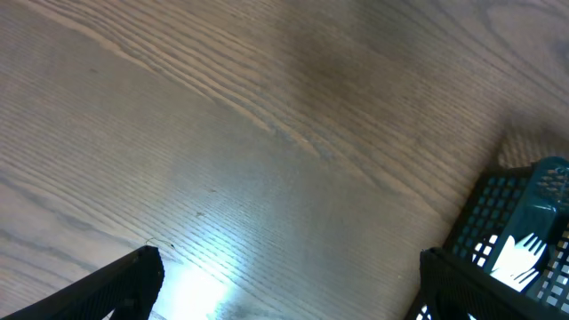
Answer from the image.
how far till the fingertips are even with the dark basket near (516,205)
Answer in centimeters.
14.7 centimeters ahead.

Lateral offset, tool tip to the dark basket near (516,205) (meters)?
0.212 meters right.

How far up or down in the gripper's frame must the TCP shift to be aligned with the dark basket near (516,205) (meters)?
It's 0.080 meters down in the gripper's frame.

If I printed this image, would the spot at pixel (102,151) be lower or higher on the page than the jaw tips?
The spot at pixel (102,151) is higher in the image.

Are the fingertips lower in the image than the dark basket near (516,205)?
Yes.

